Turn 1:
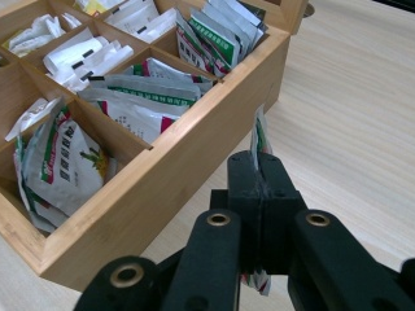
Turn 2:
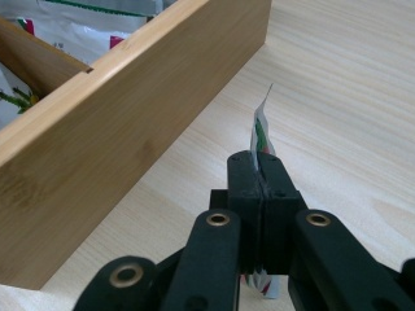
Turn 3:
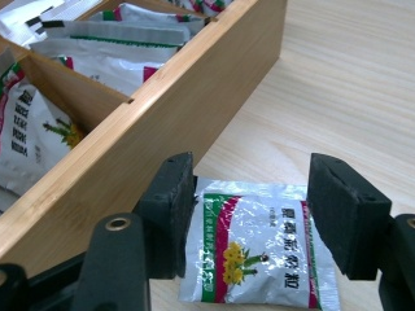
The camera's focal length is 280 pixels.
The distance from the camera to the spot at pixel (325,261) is 145 mm.
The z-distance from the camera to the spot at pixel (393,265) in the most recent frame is 63 mm.
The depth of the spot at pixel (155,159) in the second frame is 174 mm.
